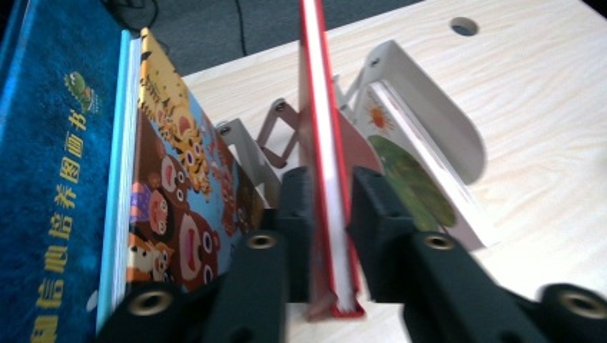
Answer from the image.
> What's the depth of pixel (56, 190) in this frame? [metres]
0.089 m.
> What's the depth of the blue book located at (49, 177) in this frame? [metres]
0.087 m.
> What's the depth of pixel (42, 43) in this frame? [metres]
0.095 m.
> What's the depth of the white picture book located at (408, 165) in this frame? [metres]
0.294 m.
